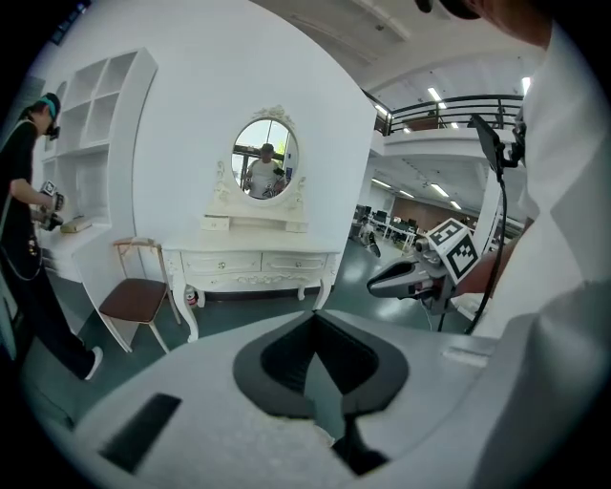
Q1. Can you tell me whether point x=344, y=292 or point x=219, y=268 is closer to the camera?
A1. point x=219, y=268

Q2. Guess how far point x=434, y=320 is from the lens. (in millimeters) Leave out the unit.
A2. 1517

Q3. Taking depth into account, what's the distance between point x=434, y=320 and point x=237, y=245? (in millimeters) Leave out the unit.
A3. 2562

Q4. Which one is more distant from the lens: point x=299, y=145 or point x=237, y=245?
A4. point x=299, y=145

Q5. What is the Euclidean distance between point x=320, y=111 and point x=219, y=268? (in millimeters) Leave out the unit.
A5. 1317

